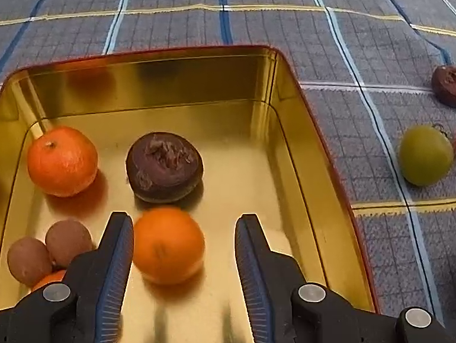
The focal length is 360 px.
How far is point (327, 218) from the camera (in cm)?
16.5
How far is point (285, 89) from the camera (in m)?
0.211
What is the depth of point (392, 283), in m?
0.161
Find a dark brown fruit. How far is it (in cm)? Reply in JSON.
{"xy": [162, 164], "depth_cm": 19.3}
